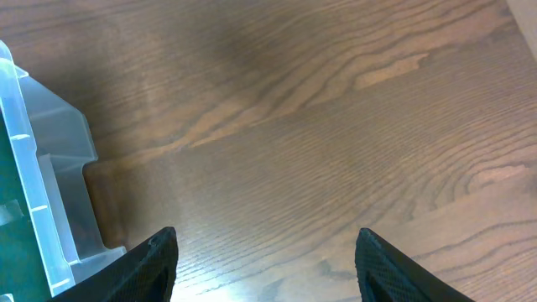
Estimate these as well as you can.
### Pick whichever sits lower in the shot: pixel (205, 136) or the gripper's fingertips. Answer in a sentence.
The gripper's fingertips are lower in the shot.

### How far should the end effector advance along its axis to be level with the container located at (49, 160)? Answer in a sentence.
The remaining forward travel before the fingers are even with the container located at (49, 160) is 10.5 centimetres.

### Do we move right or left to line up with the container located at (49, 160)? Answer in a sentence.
In this image, the container located at (49, 160) sits on the gripper's left.

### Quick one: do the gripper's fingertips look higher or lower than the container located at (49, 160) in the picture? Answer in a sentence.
In the picture, the gripper's fingertips appear lower than the container located at (49, 160).

